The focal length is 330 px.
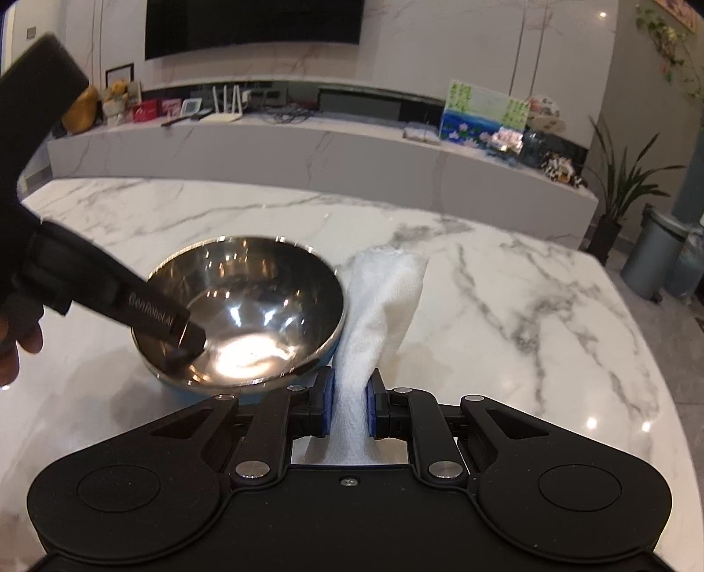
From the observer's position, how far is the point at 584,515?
0.036 m

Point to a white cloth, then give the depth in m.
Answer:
(379, 308), 0.150 m

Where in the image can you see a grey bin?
(656, 260)

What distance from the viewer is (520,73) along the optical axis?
3.593 ft

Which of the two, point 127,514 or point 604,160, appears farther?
point 604,160

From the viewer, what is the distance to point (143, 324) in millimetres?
138

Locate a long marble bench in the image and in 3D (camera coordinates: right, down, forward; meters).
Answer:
[308, 150], at (-0.179, -0.627, 1.310)

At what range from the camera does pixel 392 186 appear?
1346 mm

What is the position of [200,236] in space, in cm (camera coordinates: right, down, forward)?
(-17.7, -7.1, 35.6)

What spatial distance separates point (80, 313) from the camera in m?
0.241

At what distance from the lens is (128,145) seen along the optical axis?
54.66 inches

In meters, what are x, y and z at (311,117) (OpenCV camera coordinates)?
(-0.186, -0.851, 1.398)

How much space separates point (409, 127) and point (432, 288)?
4.347 ft

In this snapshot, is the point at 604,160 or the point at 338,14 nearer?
the point at 338,14

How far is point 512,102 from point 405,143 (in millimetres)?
579

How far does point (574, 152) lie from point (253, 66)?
164.2cm

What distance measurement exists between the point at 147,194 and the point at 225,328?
0.382 metres

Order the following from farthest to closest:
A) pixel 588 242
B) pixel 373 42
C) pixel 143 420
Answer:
pixel 588 242 > pixel 373 42 > pixel 143 420

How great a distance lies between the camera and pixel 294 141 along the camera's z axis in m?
1.292

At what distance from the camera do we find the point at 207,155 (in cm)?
138.6
